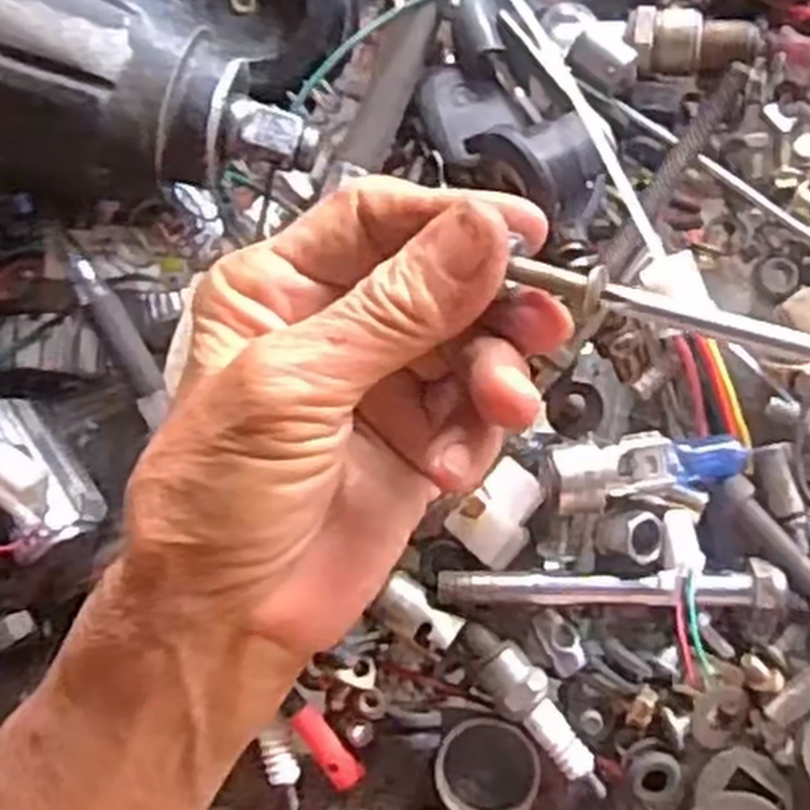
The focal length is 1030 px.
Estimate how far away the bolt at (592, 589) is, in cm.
29.5
